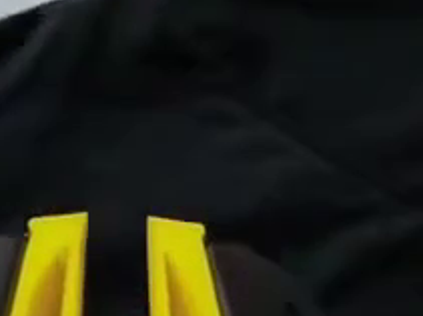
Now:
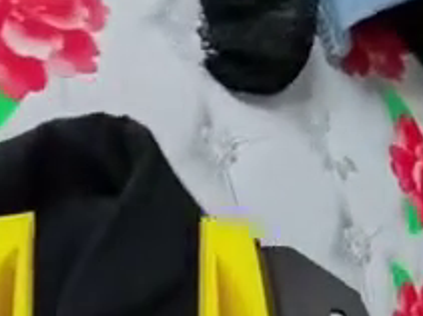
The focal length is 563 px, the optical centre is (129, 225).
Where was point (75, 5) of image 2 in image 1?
out of view
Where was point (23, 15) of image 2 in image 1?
out of view
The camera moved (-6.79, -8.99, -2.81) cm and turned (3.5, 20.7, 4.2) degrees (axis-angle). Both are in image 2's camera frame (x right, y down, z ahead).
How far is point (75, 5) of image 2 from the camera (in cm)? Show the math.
Match in image 1: out of view, so can't triangulate
Depth: about 53.3 cm
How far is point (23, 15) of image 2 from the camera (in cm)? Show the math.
Match in image 1: out of view, so can't triangulate
Depth: about 50.1 cm
